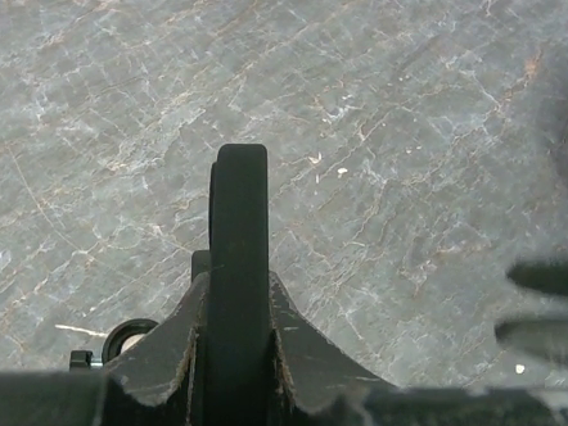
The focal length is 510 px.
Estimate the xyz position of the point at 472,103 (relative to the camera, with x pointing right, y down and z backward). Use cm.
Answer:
(17.3, -10.1, -48.0)

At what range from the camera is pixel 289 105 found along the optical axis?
450mm

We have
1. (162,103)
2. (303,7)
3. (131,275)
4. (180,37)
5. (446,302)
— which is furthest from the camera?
(303,7)

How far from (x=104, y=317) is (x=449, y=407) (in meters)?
0.36

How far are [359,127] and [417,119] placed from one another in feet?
0.18

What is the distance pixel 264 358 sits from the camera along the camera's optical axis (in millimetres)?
92

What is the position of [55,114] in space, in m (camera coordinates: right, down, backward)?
(-0.193, -0.083, -0.413)

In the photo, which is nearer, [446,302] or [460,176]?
[446,302]

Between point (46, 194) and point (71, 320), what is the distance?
0.342 ft

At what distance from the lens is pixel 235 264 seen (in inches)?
3.95

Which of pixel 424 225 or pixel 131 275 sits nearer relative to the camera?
pixel 131 275

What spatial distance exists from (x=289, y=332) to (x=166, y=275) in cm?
29.0

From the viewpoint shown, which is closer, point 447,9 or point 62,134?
point 62,134

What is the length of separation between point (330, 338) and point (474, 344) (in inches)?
4.34

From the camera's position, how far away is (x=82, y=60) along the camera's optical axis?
17.24 inches

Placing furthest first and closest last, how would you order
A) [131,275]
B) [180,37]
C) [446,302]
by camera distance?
1. [180,37]
2. [446,302]
3. [131,275]

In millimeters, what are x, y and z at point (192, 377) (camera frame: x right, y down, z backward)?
(-16, 29, -86)

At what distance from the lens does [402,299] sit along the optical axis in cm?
39.4

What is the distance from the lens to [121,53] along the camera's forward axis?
44.7cm

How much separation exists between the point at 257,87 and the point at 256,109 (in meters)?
0.02

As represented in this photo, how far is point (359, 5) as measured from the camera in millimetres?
509

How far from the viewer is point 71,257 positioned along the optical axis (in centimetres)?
36.8

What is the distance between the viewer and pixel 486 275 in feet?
1.35
